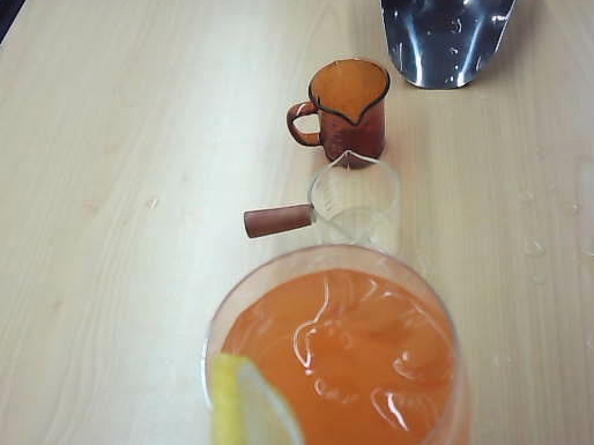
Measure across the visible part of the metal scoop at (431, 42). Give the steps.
Real size ≈ 9.2 cm
Opposite edges: (387, 42), (498, 42)
Size in pixels = 498 − 387 = 111 px
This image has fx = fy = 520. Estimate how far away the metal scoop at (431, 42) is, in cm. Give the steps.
Distance = focal length × real size ÷ size in pixels = 520 × 9.2 ÷ 111 = 43.1 cm
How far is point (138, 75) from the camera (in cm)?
53.7
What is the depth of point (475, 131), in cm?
42.1
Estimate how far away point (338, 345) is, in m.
0.15
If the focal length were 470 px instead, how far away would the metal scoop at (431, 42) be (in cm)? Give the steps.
Distance = focal length × real size ÷ size in pixels = 470 × 9.2 ÷ 111 = 39.0 cm
